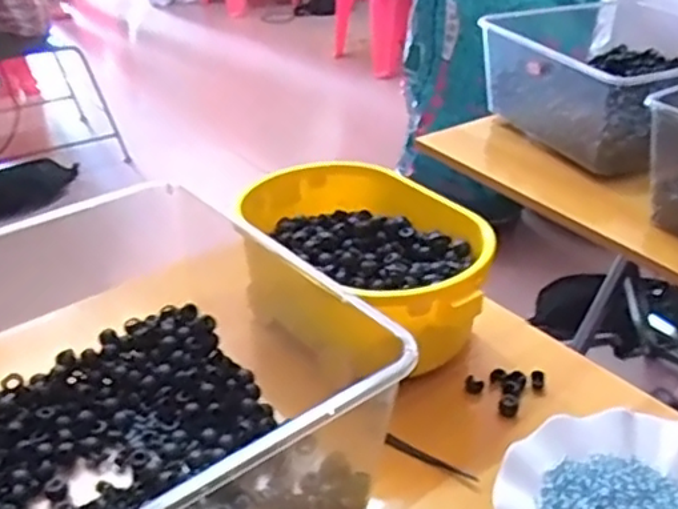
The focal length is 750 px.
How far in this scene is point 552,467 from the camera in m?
0.502

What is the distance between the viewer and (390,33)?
2.710m

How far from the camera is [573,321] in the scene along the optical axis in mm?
1447

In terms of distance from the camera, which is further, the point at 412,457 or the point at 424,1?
the point at 424,1

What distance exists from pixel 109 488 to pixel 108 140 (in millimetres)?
1806

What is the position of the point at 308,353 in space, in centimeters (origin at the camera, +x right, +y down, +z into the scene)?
(-2.6, 8.4, 63.3)

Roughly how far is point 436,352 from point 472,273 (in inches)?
3.99

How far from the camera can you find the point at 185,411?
565mm

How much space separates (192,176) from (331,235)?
1645 mm

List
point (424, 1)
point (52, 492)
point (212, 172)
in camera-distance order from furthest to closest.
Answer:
point (212, 172) > point (424, 1) > point (52, 492)

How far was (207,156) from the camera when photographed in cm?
228.8

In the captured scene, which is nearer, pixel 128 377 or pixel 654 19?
pixel 128 377

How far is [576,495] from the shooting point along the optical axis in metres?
0.479

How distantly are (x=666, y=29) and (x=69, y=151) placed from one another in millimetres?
1550

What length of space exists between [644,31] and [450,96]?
404 mm

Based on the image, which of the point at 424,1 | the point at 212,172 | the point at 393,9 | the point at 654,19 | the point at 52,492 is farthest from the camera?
the point at 393,9

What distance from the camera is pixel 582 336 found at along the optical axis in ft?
4.639

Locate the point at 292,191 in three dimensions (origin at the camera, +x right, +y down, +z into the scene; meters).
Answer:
(-0.044, -0.061, 0.718)

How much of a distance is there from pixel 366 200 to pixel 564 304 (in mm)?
858

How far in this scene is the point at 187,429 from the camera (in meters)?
0.553

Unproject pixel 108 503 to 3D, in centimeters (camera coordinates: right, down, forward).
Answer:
(-15.1, 16.3, 50.1)

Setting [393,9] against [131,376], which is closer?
[131,376]

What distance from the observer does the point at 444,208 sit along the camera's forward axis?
649 mm
